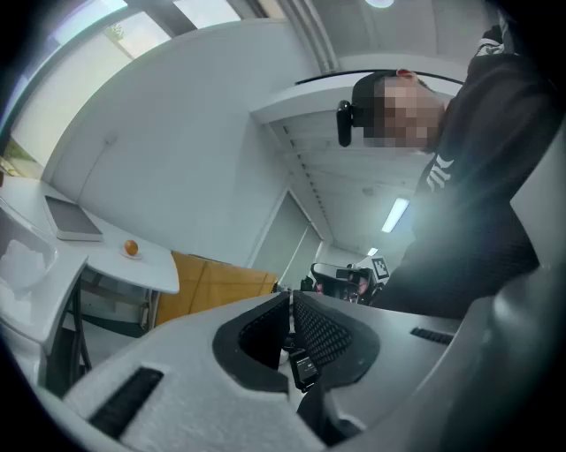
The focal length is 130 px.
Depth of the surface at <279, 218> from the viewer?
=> Around 2.39 metres
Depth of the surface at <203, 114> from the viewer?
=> Around 0.90 metres
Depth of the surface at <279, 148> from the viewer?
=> Around 1.79 metres
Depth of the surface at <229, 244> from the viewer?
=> Around 1.59 metres
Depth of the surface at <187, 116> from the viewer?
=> Around 0.80 metres
